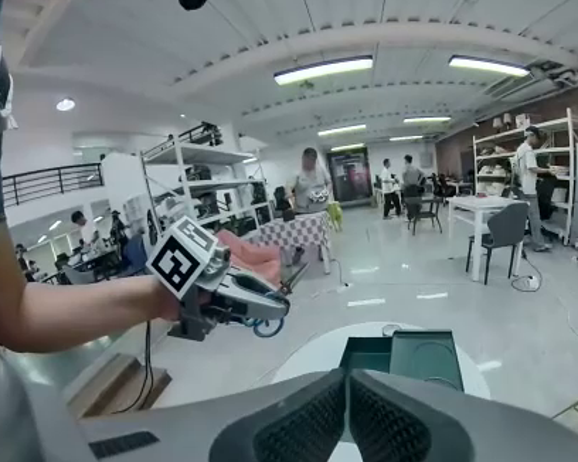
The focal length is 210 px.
Q1. Point (x=327, y=315) — depth, in metres? Leave out the unit.
A1. 2.71

Q2. Between the container located at (x=401, y=359) and point (x=259, y=350), which is nearer the lens?
A2. container located at (x=401, y=359)

Q3. Looking at this photo, what's the depth of point (x=340, y=153), in metres? Leave out the unit.
A3. 8.05

